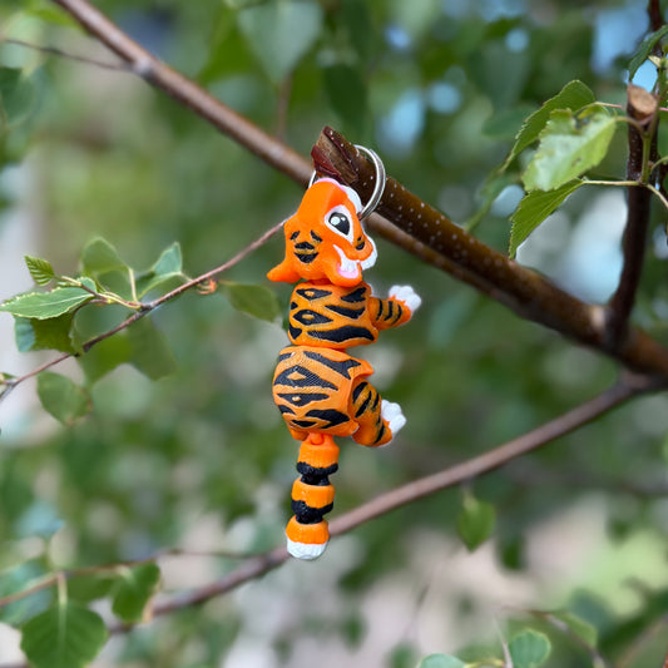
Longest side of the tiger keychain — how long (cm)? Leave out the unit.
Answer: 11.8
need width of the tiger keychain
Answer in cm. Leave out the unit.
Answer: 3.5
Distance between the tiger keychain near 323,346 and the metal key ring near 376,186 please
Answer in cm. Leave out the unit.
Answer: 4.8
